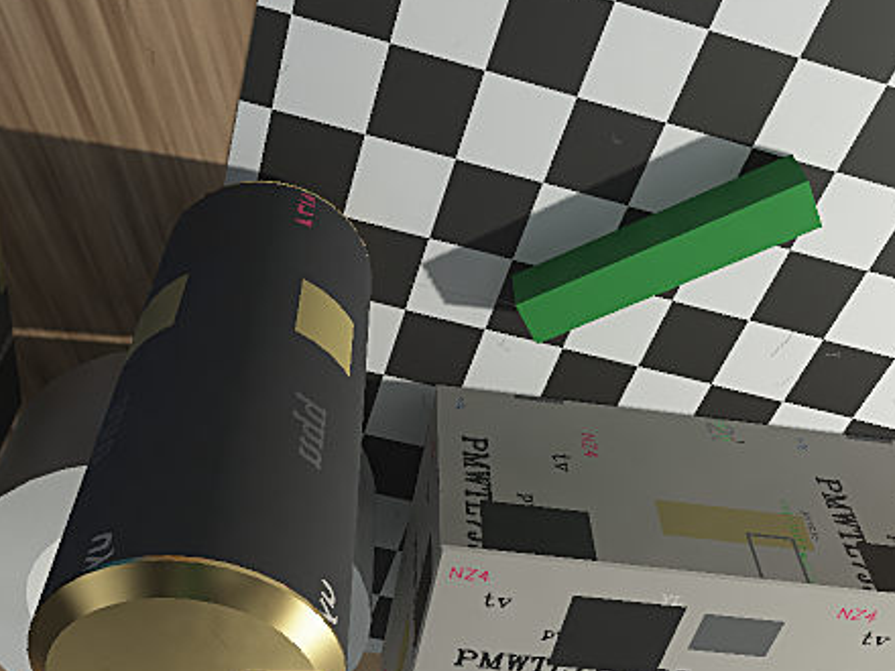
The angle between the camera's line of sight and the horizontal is 55 degrees.
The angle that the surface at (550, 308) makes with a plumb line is 90 degrees.
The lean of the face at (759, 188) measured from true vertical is 1 degree.
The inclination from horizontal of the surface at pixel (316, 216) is 90 degrees.
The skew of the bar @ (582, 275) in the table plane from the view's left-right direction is 26 degrees.
